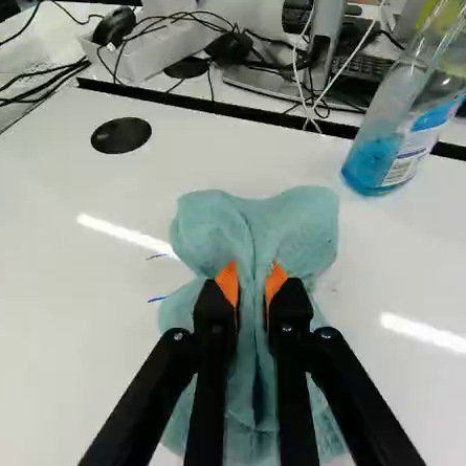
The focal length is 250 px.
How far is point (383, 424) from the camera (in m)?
0.085
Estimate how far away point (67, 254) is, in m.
0.270
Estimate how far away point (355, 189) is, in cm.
31.8
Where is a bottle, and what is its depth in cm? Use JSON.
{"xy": [429, 82], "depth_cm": 21.4}
